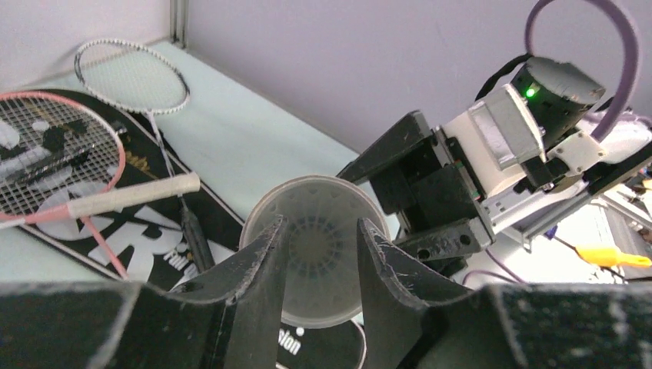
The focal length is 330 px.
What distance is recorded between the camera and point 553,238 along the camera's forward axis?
0.847 m

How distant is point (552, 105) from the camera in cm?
23.0

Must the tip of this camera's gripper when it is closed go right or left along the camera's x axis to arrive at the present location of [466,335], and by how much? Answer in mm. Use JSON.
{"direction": "right", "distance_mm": 21}

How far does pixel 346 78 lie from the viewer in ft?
2.509

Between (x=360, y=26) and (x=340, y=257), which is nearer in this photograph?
(x=340, y=257)

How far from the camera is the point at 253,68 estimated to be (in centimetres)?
84.9

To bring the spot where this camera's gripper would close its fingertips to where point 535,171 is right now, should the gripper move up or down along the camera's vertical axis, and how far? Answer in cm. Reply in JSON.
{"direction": "up", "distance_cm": 2.5}

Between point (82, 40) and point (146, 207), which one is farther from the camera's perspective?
point (82, 40)

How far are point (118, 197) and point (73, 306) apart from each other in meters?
0.487

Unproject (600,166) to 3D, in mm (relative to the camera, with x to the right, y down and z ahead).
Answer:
(384, -27, 461)

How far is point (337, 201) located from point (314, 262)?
3.0 centimetres

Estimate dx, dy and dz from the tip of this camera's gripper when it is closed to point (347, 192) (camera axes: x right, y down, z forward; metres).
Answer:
(0.012, -0.014, 0.005)

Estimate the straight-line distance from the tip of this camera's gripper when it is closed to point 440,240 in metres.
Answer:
0.117

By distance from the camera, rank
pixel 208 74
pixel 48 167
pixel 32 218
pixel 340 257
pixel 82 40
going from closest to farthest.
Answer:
pixel 340 257 < pixel 32 218 < pixel 48 167 < pixel 82 40 < pixel 208 74

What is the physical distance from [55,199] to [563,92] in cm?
59.9

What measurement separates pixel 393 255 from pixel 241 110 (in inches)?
27.56

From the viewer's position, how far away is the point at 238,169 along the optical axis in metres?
0.623

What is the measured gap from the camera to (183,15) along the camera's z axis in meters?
0.833

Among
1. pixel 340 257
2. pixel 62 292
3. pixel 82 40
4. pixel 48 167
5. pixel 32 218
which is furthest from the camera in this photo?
pixel 82 40

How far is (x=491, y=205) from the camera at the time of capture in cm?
49.8

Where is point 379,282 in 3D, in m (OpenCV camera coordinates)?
(0.014, 0.027, 0.092)

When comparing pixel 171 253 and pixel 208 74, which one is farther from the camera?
pixel 208 74

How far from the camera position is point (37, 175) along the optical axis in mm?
464

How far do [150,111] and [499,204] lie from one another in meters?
0.621

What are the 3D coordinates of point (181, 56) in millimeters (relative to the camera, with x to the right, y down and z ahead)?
(-351, -309, 787)

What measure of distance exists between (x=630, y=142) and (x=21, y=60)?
0.937 meters

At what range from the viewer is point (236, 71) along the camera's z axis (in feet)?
2.874
